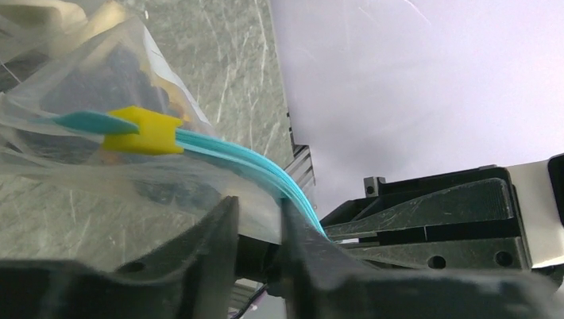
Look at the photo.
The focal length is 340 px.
The point at (527, 137) and the point at (554, 171): which of them is farther from the lens? -> The point at (527, 137)
Could you work out the distance between the point at (187, 73) and the point at (554, 171)? -> Roughly 35.6 cm
which one closer to camera, the point at (187, 73) or the point at (326, 86)? -> The point at (187, 73)
What distance separates the point at (257, 81) from the point at (527, 137)? -> Roughly 42.1 cm
Which one is farther, camera-wise: the point at (346, 162) or the point at (449, 36)? -> The point at (346, 162)
Please verify whether the lens is less than 30 cm from the point at (257, 81). (yes/no) -> No
For the log: distance between the point at (449, 36) and the point at (326, 86)? -> Roughly 21.2 cm
